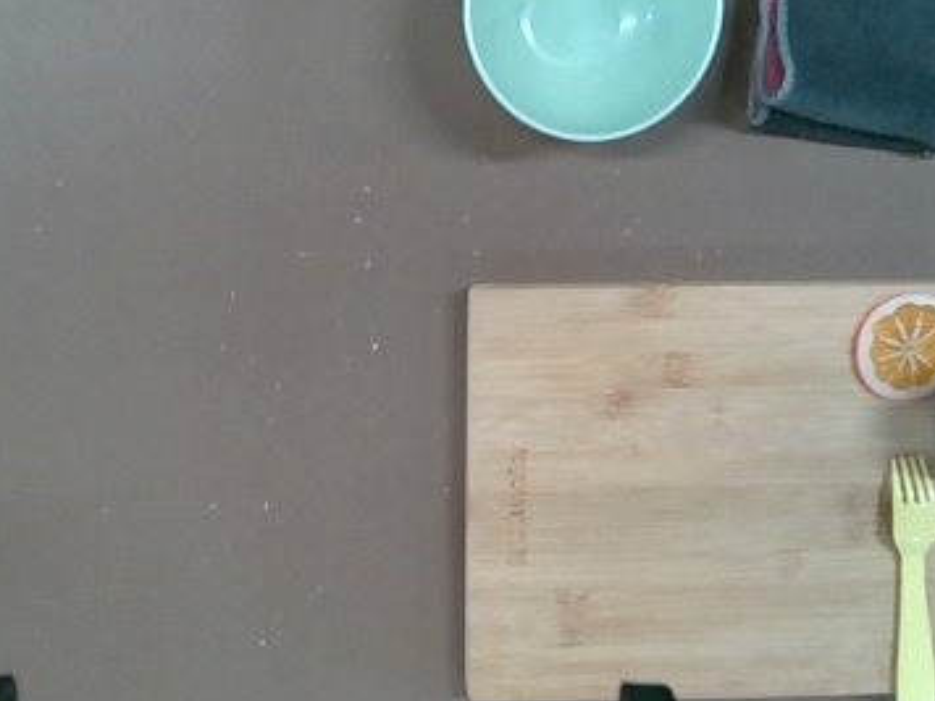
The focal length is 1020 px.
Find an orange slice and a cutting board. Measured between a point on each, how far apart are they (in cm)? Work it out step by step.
Orange slice: pixel (910, 334), depth: about 53.1 cm
Cutting board: pixel (678, 445), depth: about 54.5 cm
Offset across the image: about 13.2 cm
Depth offset = 54.5 - 53.1 = 1.4 cm
Straight-line distance = sqrt(offset across the image^2 + depth offset^2) = sqrt(13.2^2 + 1.4^2) = 13.3 cm
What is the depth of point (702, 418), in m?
0.542
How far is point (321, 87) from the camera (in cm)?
52.3
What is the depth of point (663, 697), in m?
0.138
